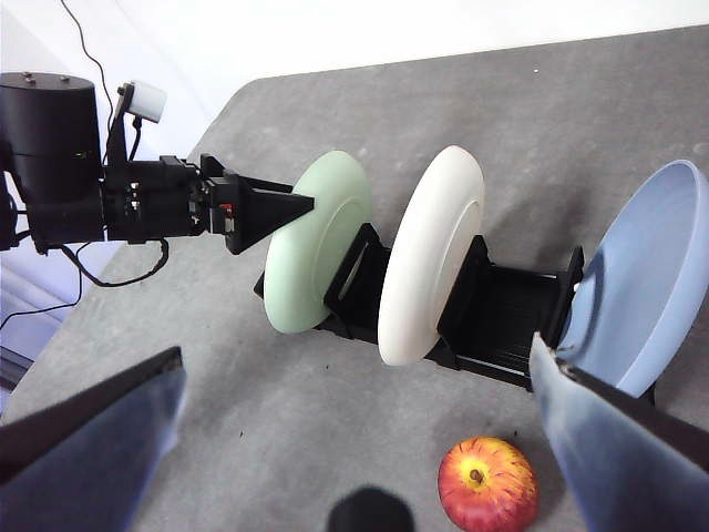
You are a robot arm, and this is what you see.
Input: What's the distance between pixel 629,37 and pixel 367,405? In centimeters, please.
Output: 55.7 centimeters.
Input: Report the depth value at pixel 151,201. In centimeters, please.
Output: 37.2 centimeters.
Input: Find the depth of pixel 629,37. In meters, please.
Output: 0.632 meters.
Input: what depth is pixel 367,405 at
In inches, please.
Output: 20.1 inches.
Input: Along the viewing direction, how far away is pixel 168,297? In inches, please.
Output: 30.2 inches.
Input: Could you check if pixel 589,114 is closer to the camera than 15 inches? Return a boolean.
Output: False
